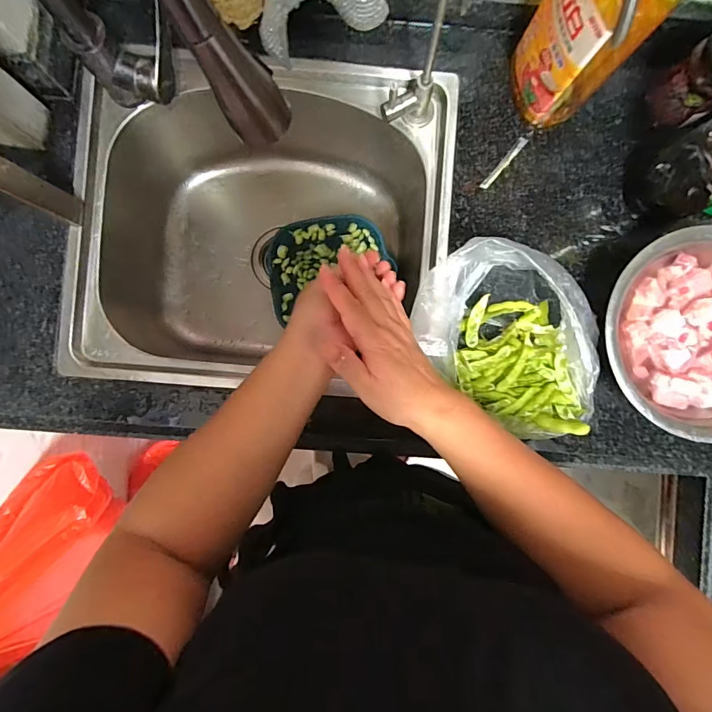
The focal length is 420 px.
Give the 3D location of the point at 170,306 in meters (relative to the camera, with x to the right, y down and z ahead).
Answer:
(-0.300, -0.081, 0.669)

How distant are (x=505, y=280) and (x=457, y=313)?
3.21 inches

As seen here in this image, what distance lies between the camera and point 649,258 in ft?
1.48

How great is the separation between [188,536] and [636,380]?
48.8 centimetres

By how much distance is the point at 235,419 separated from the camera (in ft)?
1.11

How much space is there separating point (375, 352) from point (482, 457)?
119 millimetres

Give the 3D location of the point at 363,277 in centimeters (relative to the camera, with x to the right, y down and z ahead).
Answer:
(0.7, -7.2, 37.4)

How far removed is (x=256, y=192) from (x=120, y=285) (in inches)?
10.48

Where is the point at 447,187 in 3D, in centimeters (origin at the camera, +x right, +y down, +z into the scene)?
(11.2, -20.8, 50.6)

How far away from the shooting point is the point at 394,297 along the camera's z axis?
400 millimetres

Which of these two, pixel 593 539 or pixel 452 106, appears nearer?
pixel 593 539

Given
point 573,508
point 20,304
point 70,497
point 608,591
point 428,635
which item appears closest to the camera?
point 428,635

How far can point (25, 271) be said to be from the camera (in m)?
0.49

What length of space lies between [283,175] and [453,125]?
299 millimetres

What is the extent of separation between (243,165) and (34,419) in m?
0.48

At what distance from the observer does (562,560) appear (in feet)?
1.00

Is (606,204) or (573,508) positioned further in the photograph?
(606,204)

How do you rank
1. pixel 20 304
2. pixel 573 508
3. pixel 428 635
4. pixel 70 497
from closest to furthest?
pixel 428 635, pixel 573 508, pixel 20 304, pixel 70 497

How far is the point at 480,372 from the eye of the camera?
0.48 metres

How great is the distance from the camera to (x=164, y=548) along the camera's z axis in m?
0.31

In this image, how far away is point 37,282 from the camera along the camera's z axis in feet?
1.60

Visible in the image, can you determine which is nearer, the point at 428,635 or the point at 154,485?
the point at 428,635

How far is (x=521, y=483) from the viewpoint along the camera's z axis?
1.069 ft
